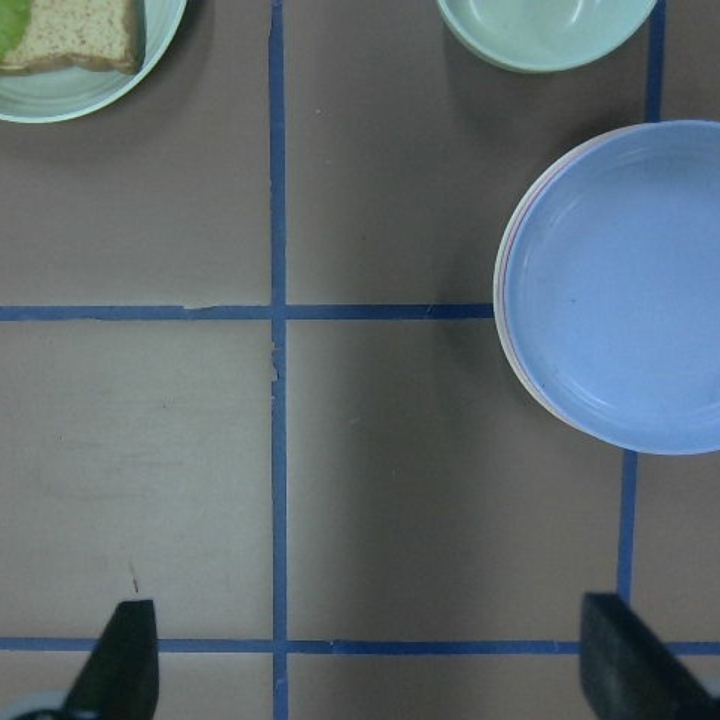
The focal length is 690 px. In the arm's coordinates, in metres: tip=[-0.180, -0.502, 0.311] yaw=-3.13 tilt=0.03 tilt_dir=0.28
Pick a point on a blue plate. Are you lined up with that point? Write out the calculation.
Blue plate: at (644, 311)
Going straight down, the gripper lands at: (342, 393)
Offset right in the picture: about 0.199 m
Offset up in the picture: about 0.056 m
Picture right, in the arm's axes = (cos(yaw), sin(yaw)) = (cos(-3.13), sin(-3.13)) = (-1.000, -0.012)
Picture up, in the arm's axes = (-sin(yaw), cos(yaw)) = (0.012, -1.000)
Move = offset right * picture right + offset up * picture up = 0.199 * (-1.000, -0.012) + 0.056 * (0.012, -1.000) = (-0.198, -0.058) m
New position = tip + move = (-0.180, -0.502) + (-0.198, -0.058) = (-0.378, -0.560) m
Length of the move = sqrt((-0.198)^2 + (-0.058)^2) = 0.206 m
Lined up (within 0.02 m)? 0.206 >= 0.02, so no
